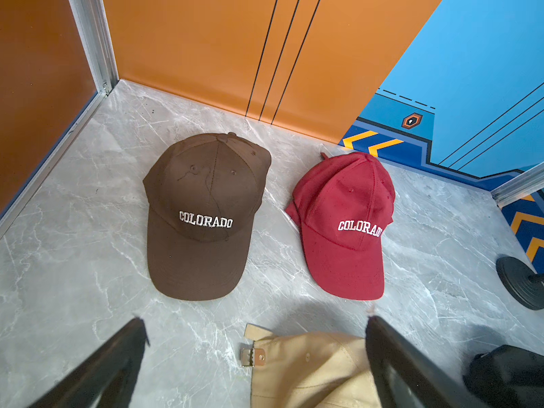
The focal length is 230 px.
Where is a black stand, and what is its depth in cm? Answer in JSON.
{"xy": [524, 282], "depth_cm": 52.7}
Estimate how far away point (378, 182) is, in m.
0.383
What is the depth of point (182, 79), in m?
0.548
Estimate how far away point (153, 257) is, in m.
0.335
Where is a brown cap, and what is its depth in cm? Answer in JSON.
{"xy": [204, 182], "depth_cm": 30.2}
